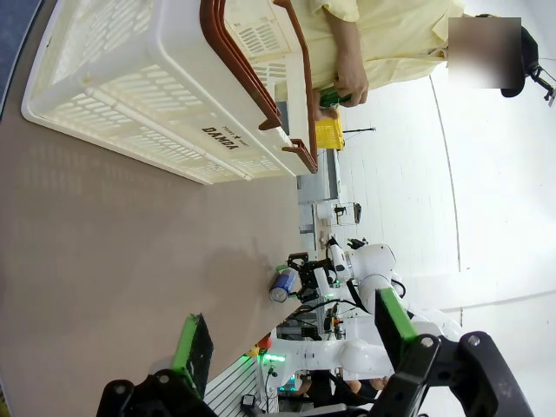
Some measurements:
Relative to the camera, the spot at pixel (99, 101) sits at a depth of 0.2 m.
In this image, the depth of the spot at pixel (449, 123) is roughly 4.3 m.
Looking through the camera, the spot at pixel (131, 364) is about 0.3 m away.
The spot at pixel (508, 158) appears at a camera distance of 3.9 m.
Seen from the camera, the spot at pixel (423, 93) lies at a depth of 4.4 m.
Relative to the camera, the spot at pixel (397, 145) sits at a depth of 4.6 m.
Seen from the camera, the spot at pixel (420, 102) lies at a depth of 4.4 m.
